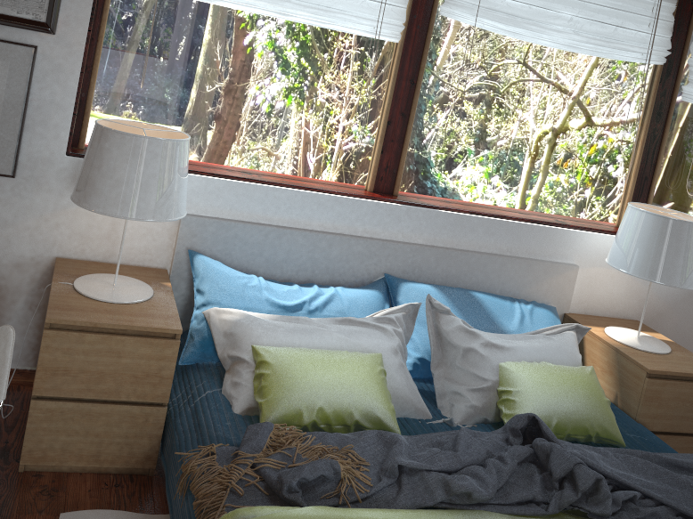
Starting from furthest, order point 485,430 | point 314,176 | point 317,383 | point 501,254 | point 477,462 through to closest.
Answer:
1. point 501,254
2. point 314,176
3. point 485,430
4. point 317,383
5. point 477,462

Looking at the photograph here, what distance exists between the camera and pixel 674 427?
3.38m

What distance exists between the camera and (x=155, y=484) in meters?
2.71

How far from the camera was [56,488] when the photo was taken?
2572 mm

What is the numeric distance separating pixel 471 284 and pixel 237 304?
1159 mm

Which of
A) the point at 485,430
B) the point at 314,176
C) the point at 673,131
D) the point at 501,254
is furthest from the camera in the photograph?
the point at 673,131

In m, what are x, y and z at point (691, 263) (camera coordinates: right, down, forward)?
(1.44, 0.01, 3.35)

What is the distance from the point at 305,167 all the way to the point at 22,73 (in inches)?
48.2

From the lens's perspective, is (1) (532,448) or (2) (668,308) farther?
(2) (668,308)

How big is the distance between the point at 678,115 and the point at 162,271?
2.62 m

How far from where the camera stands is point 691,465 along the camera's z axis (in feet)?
8.72

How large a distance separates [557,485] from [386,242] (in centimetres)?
132

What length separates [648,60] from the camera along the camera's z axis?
3.69 metres

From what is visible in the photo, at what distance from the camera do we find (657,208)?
362 cm

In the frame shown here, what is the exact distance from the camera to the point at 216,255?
10.5 ft

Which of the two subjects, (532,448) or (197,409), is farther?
(197,409)

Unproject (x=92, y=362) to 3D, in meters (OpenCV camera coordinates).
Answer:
(-0.81, 0.32, 2.55)

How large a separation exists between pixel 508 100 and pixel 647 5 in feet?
2.75

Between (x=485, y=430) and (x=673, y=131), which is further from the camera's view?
(x=673, y=131)

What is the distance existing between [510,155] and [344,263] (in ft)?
3.20

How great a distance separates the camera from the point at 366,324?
117 inches

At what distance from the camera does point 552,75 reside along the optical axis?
142 inches

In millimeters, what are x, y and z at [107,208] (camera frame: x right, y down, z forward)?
(-786, -164, 2549)
